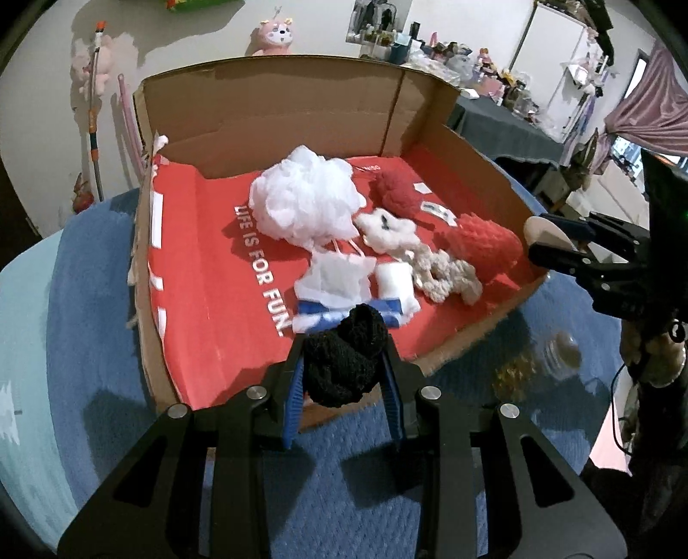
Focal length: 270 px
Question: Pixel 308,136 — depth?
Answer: The camera is 27.7 cm from pixel 308,136.

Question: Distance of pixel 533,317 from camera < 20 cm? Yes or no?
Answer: No.

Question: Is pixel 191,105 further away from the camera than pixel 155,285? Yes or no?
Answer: Yes.

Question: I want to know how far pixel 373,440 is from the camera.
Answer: 15.5 cm, roughly.

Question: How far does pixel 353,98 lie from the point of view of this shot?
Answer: I'd say 25.6 cm.

